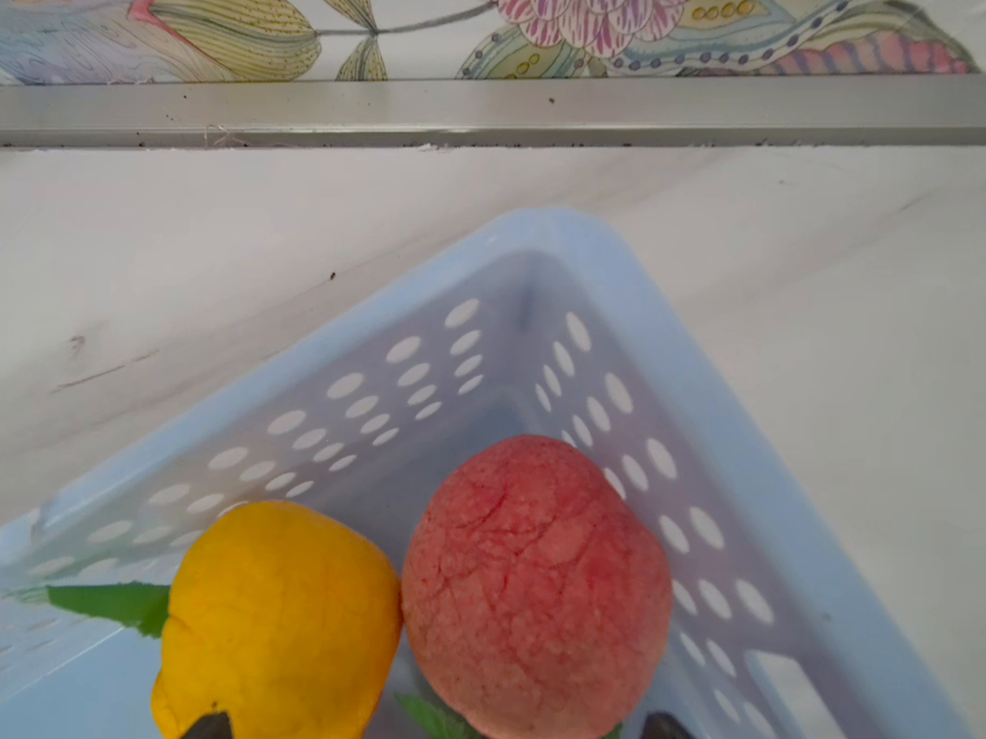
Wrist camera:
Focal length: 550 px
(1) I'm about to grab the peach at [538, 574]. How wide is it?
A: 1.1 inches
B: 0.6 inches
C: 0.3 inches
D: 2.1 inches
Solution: D
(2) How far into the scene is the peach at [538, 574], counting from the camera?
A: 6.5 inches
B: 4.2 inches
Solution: B
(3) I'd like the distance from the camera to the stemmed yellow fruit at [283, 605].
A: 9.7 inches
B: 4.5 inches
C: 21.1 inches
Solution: B
